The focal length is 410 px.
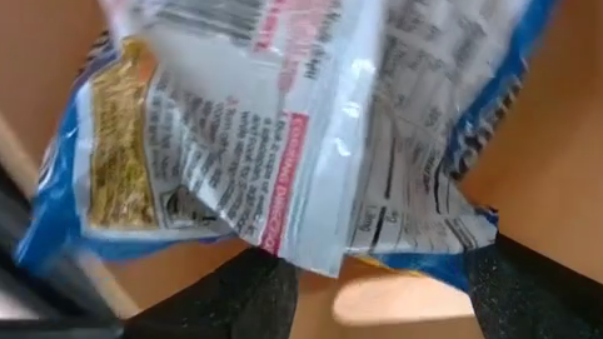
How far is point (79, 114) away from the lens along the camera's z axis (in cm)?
9.5

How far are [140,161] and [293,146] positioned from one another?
35 mm

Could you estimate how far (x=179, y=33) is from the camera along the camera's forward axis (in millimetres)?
90

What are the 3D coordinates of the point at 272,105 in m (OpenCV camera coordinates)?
(-0.006, -0.013, 0.082)

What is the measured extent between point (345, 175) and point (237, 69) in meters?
0.03

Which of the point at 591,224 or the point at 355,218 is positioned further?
the point at 591,224

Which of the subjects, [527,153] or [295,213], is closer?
[295,213]

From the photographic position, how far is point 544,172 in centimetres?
14.5

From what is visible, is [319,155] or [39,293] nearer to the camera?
[319,155]

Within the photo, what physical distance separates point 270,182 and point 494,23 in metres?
0.06

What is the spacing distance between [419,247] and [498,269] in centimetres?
1.8

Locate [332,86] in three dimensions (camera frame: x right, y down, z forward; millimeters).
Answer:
(6, -16, 78)

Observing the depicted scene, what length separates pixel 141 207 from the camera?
3.68 inches

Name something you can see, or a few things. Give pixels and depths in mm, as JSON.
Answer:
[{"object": "blue-and-yellow packet", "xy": [303, 88], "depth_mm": 80}]

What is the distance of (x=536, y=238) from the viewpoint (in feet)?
0.52

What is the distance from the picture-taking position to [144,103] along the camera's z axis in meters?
0.09

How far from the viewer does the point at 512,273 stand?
0.247 ft

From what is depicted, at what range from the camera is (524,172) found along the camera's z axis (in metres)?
0.15
